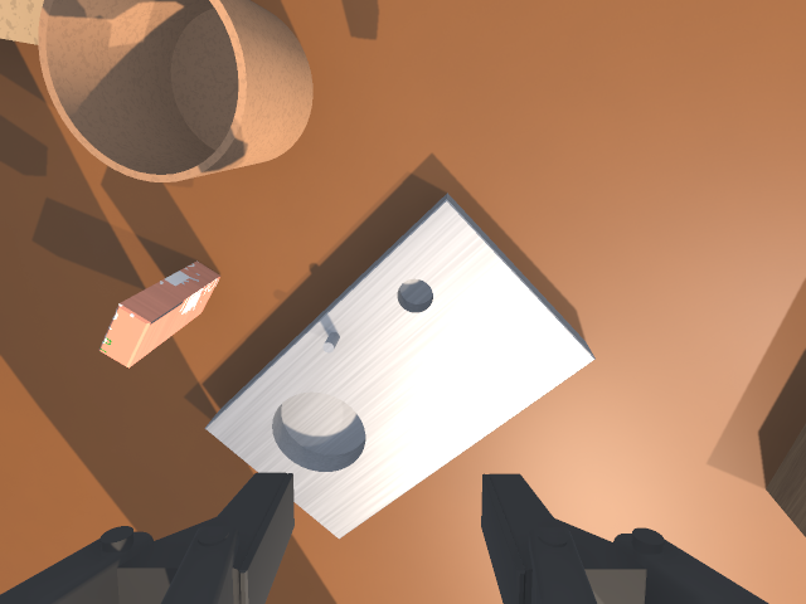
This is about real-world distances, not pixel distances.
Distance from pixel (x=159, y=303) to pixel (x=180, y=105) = 3 inches
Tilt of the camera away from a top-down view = 22 deg
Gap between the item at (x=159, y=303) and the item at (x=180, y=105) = 2 inches
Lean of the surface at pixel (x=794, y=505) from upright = 0 deg
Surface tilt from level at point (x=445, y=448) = 0 deg
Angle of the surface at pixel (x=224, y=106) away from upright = 90 deg
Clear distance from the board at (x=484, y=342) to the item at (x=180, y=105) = 2 inches
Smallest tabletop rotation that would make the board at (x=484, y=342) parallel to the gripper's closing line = 45 deg
